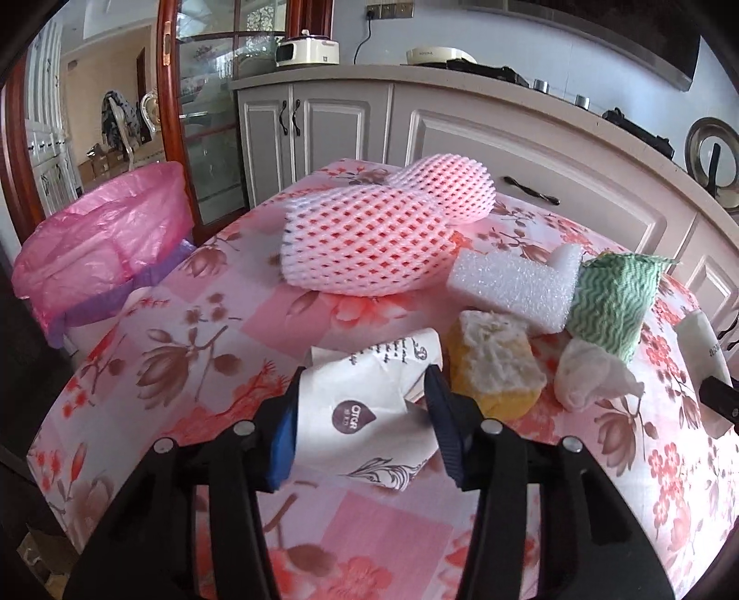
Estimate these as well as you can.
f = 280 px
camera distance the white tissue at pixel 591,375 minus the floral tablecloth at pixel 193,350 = -0.04 m
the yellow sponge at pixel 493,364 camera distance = 0.14 m
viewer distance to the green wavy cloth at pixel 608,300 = 0.14 m
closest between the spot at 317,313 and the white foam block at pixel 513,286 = The white foam block at pixel 513,286
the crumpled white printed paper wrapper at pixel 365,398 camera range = 0.10 m
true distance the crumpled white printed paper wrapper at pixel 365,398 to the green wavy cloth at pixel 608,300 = 0.17 m
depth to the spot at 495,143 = 0.48 m
